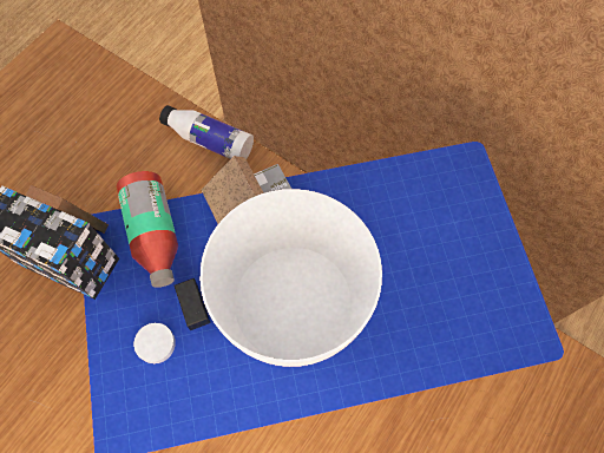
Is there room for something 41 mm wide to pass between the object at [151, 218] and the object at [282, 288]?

Yes

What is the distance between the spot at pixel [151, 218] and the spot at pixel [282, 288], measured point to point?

Around 202 mm

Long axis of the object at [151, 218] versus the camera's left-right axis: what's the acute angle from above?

Around 72 deg

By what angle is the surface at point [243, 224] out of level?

Around 83 deg

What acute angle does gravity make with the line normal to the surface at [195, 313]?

Around 0 deg

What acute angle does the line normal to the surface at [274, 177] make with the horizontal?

Around 90 deg

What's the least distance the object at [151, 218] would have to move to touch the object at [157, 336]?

Around 48 mm

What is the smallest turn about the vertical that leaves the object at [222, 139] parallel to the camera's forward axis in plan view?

Around 64 deg

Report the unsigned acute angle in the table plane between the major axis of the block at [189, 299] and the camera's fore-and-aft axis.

Around 22 deg

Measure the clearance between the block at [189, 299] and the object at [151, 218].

Around 6 mm

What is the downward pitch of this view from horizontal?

Around 67 deg

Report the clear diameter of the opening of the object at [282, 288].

Around 205 mm

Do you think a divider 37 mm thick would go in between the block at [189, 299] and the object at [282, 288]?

No

